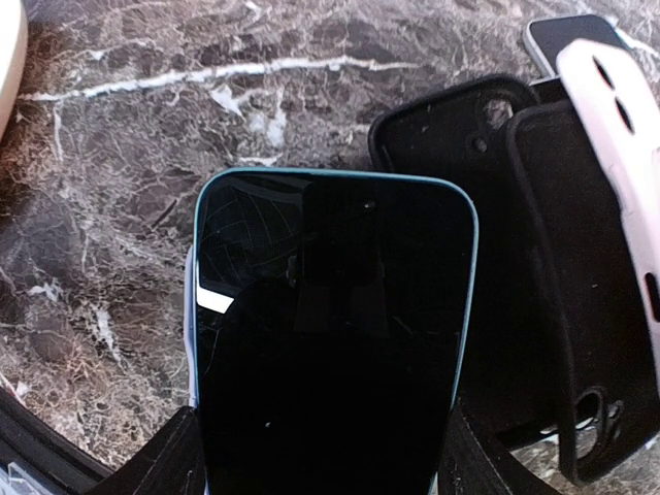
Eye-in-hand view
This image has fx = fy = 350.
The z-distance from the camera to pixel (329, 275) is 3.3 inches.
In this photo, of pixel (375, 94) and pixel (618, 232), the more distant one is pixel (375, 94).
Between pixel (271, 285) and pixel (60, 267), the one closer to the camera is pixel (271, 285).
